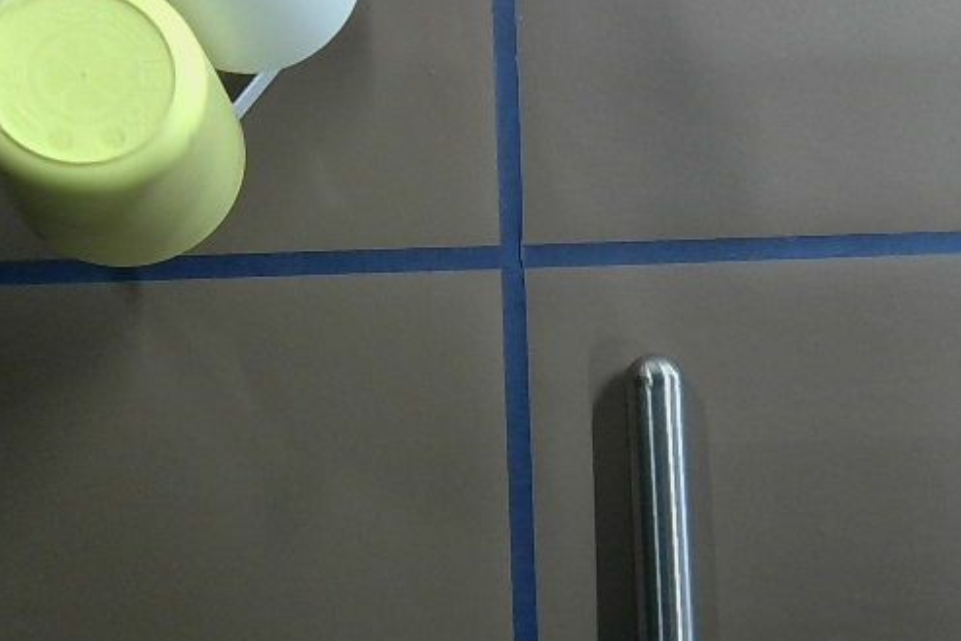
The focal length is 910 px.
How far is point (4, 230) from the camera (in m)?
0.368
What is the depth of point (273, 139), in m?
0.375
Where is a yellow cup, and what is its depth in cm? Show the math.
Position in the image: (96, 106)
Edge pixels: (3, 173), (204, 56)
Span in pixels = sqrt((204 - 3)^2 + (173 - 56)^2) = 233 px
Real span ≈ 5.5 cm
Distance = focal length * real span / span in pixels = 910 * 5.5 / 233 = 21.5 cm
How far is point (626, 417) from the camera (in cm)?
37.5
